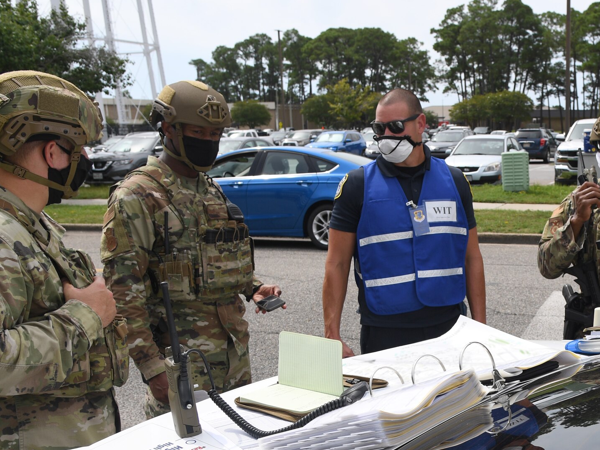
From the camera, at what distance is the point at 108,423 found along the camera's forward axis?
2148 millimetres

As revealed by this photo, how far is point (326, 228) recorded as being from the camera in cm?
1010

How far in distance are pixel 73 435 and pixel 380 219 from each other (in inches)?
62.1

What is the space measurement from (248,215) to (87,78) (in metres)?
14.8

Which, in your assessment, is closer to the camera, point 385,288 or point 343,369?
point 343,369

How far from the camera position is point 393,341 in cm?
294

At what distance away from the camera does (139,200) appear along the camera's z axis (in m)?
2.72

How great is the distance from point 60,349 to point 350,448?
3.07 ft

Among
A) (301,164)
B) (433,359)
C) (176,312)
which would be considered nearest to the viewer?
(433,359)

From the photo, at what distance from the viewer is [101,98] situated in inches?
1636

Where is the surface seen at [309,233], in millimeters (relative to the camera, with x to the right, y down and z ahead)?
(152, 140, 10250)

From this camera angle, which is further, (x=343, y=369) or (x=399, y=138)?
(x=399, y=138)

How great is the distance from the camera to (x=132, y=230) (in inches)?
106

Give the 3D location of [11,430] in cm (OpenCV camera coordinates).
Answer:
(-87, 63, 195)

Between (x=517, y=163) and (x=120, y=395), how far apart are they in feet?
42.3

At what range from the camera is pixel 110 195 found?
287 cm

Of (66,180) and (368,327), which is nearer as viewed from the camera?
(66,180)

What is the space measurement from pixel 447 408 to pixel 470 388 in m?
0.10

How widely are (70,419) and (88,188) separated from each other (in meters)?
19.3

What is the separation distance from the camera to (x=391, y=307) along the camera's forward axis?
2.88 metres

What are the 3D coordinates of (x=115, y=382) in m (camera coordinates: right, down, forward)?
(-0.61, 0.52, 2.13)

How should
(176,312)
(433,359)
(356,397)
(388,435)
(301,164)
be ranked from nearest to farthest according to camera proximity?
1. (388,435)
2. (356,397)
3. (433,359)
4. (176,312)
5. (301,164)

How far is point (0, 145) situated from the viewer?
197 centimetres
